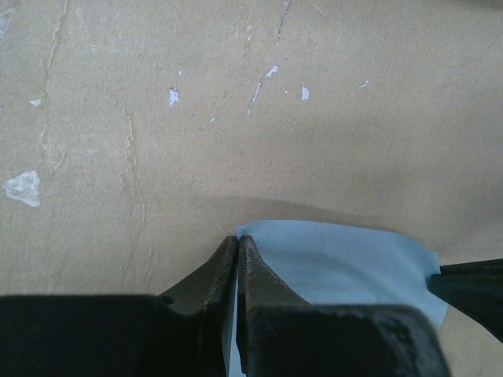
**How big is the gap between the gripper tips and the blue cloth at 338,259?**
6.3 cm

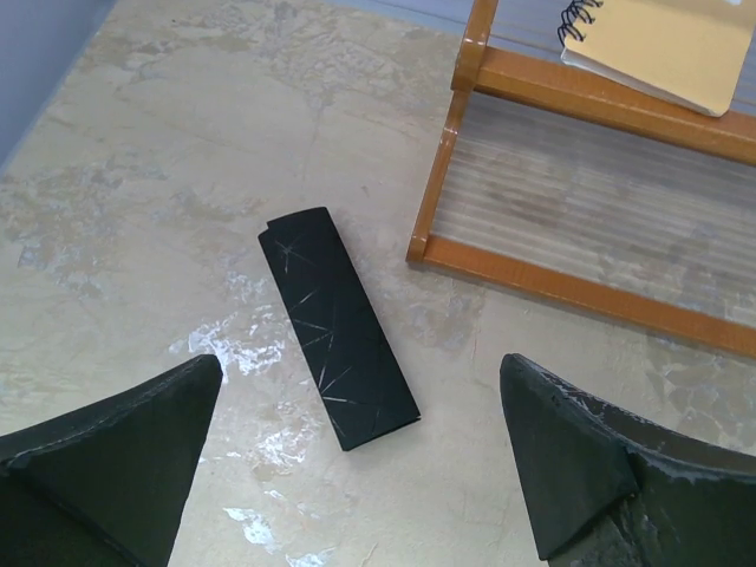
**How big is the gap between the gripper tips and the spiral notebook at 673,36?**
22.0 cm

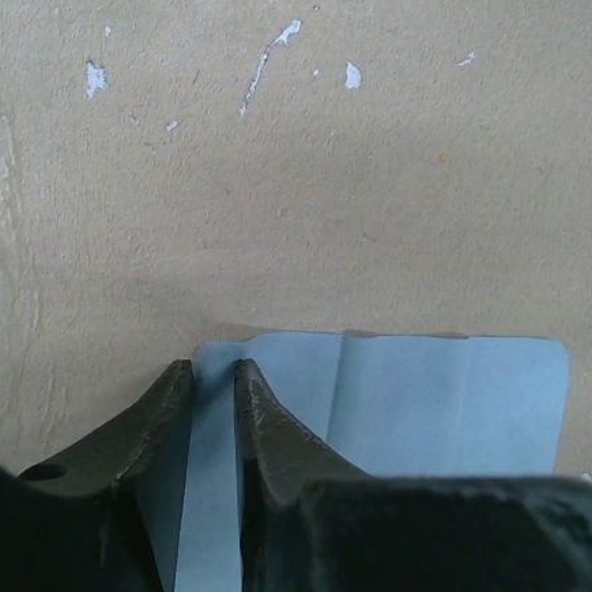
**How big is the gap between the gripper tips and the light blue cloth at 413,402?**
6.8 cm

